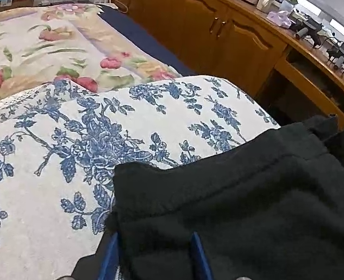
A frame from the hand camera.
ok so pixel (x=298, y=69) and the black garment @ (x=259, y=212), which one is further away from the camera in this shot Pixel (x=298, y=69)
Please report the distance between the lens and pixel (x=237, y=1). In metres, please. 1.216 metres
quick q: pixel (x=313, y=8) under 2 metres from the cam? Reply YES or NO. YES
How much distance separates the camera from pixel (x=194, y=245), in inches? 4.0 inches
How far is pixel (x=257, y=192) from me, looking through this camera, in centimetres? 13.3 centimetres
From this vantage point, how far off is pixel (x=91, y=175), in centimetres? 14.6 centimetres
